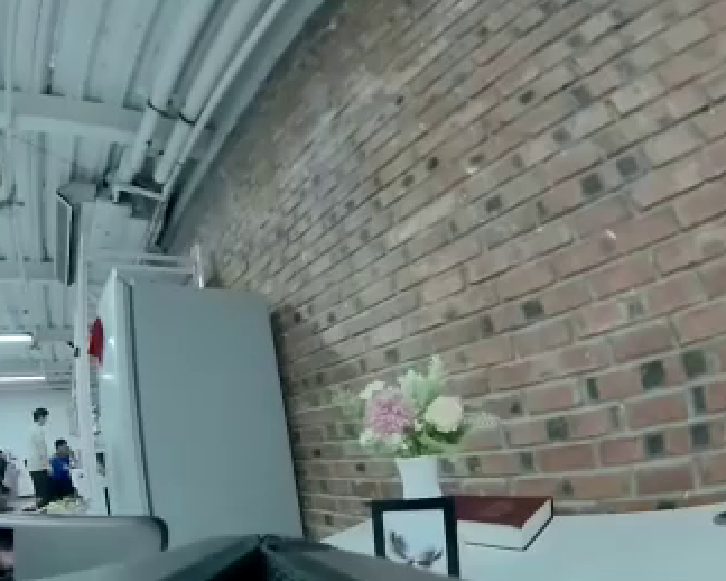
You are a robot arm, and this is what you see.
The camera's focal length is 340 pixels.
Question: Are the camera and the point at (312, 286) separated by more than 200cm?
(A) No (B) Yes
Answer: A

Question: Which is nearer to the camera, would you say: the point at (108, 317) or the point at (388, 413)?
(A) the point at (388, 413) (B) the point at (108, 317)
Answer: A

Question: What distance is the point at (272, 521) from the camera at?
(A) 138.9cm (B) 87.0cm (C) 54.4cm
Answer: B

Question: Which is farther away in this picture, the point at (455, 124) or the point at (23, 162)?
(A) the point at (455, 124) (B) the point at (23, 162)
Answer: B

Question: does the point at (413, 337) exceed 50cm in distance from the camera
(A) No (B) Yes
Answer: B

